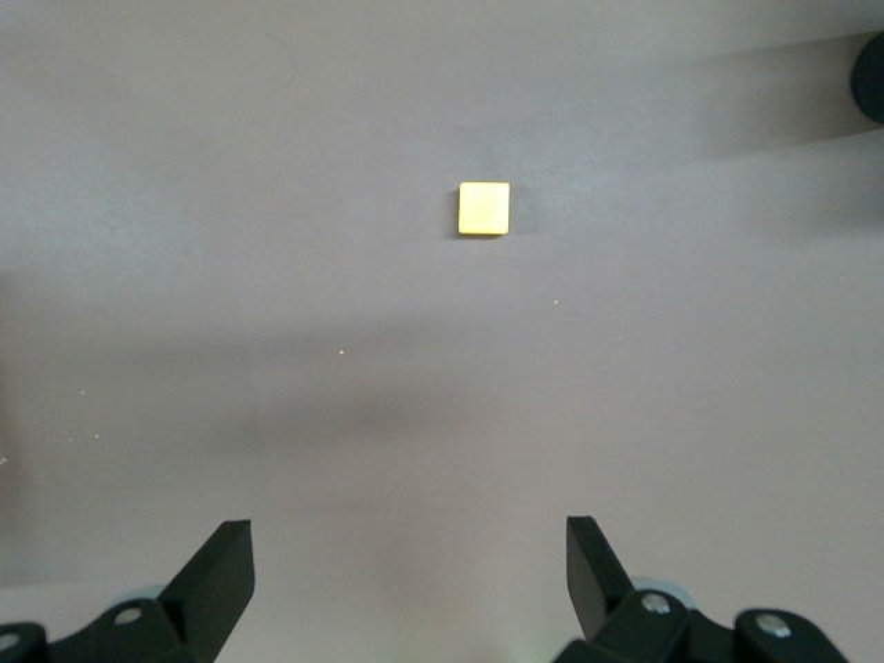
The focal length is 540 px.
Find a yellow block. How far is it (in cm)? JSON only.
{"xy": [485, 209], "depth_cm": 53.5}
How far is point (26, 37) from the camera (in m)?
0.558
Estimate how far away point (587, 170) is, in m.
0.567
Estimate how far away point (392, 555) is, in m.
0.646
